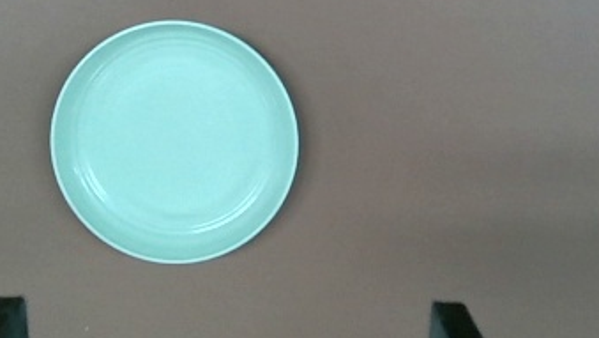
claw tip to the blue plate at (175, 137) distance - 16.2in.
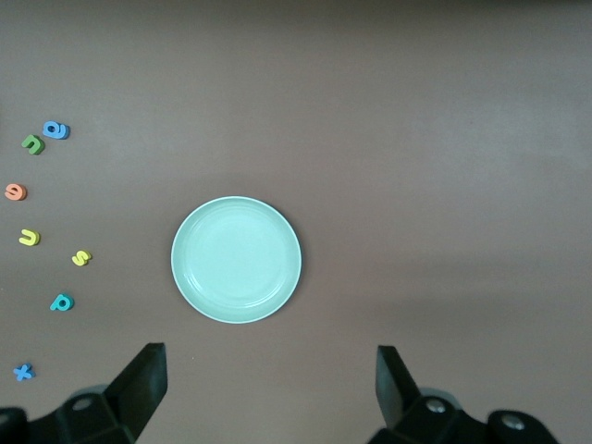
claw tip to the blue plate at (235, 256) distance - 16.3in.
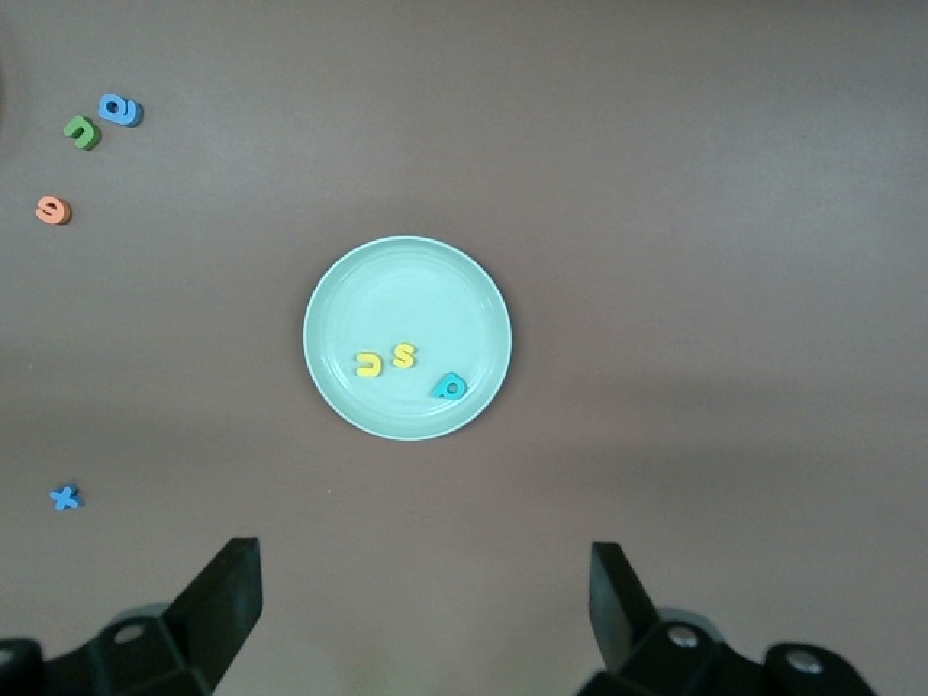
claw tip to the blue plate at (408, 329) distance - 15.8in.
